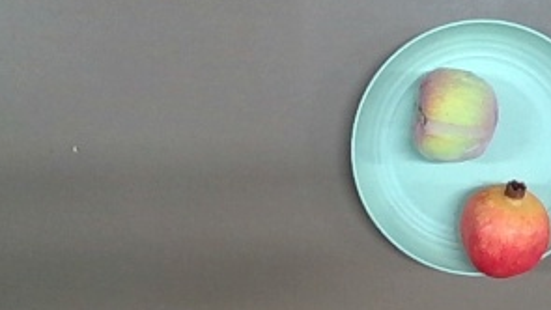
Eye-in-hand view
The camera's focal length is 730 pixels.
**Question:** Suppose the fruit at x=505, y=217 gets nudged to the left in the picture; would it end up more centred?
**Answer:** Yes

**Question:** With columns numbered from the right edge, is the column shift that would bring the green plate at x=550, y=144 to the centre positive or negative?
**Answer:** Positive

